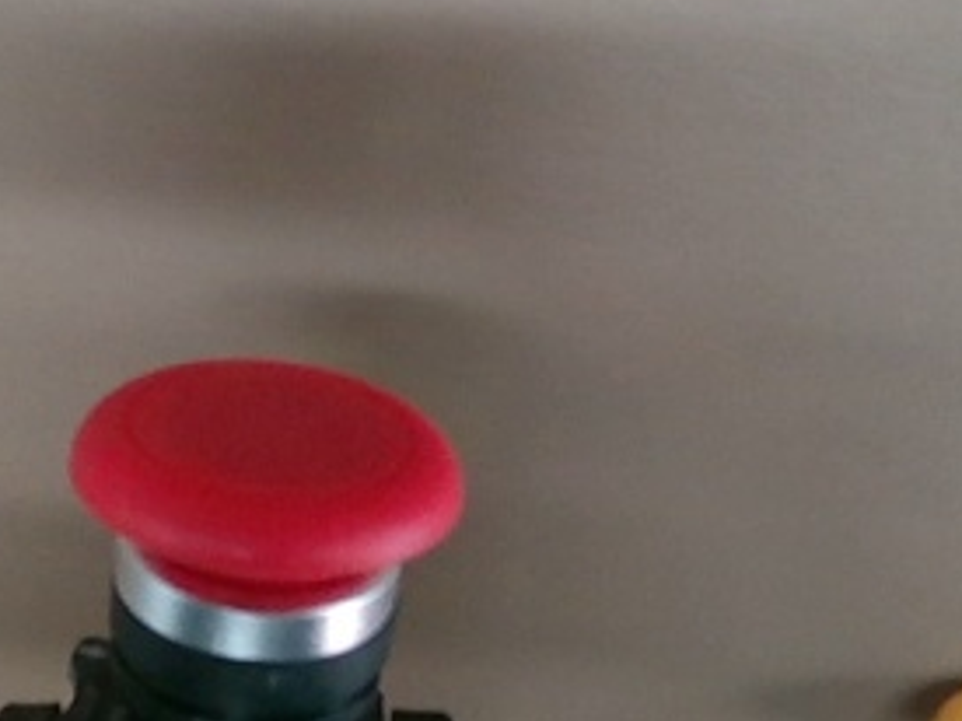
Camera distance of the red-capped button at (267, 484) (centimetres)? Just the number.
12.6
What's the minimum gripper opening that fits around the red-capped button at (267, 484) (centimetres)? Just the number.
3.7
